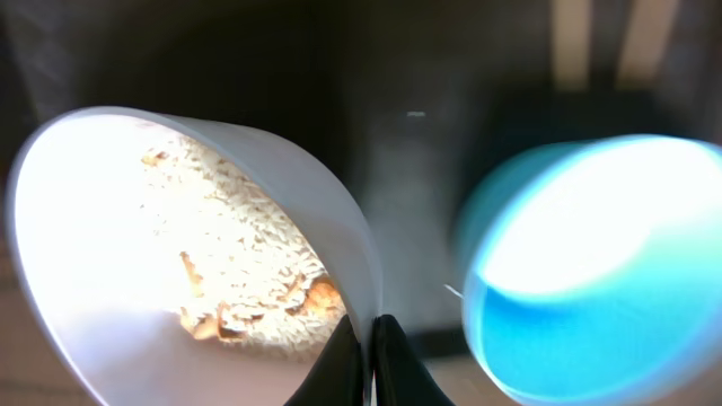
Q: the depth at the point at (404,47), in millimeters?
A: 144
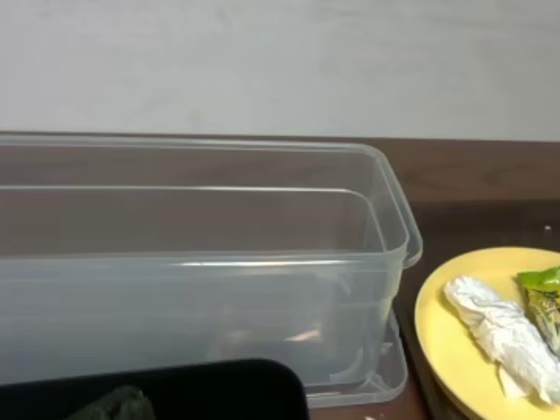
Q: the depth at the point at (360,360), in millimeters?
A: 281
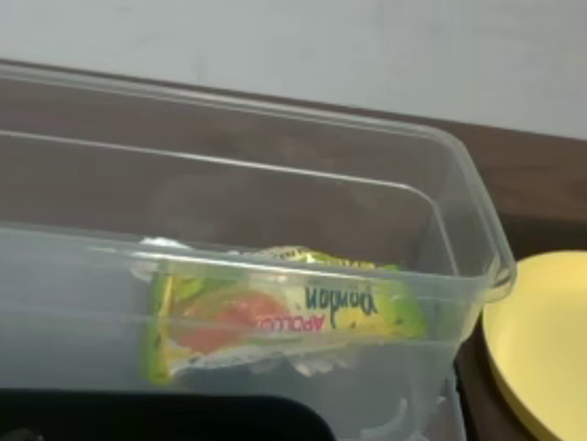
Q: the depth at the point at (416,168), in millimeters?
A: 341
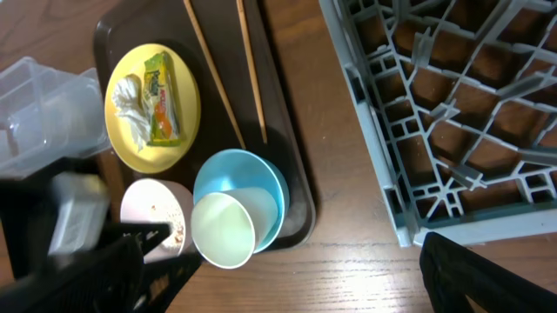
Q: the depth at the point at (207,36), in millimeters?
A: 375
